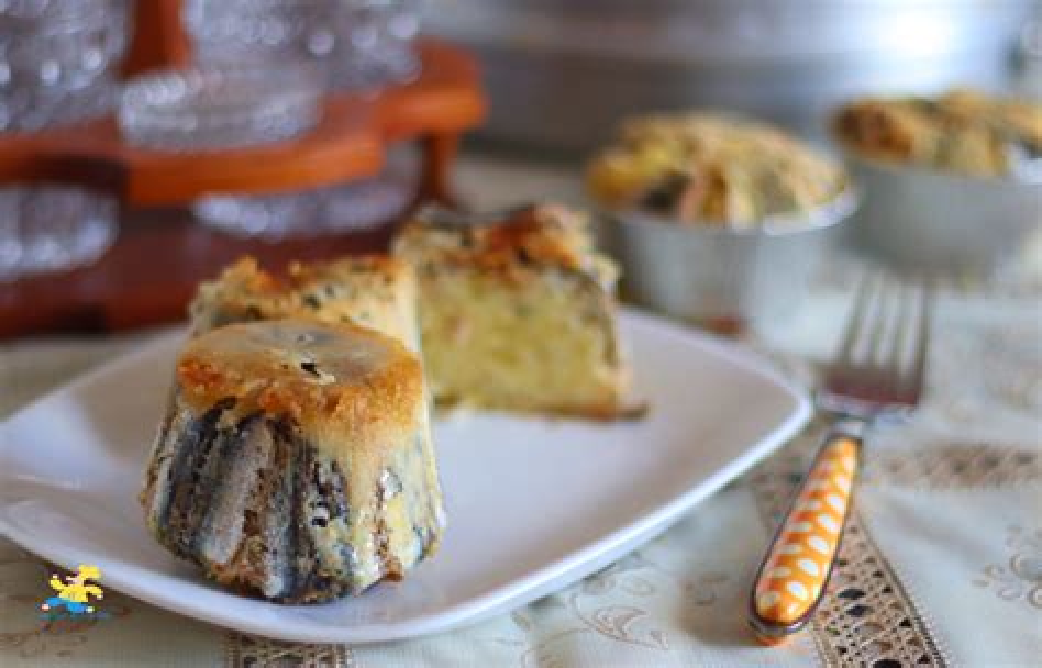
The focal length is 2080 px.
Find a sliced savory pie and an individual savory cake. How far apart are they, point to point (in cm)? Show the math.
Sliced savory pie: pixel (517, 313), depth ~ 54.0 cm
Individual savory cake: pixel (295, 460), depth ~ 41.6 cm
Offset in the image plane ~ 5.4 cm
Depth offset = 54.0 - 41.6 = 12.4 cm
Straight-line distance = sqrt(offset in the image plane**2 + depth offset**2) = sqrt(5.4**2 + 12.4**2) = 13.5 cm
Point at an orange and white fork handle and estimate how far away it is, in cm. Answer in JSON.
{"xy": [807, 539], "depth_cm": 44.8}
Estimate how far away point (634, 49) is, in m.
0.70
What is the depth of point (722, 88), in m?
0.71
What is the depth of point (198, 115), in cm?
57.4
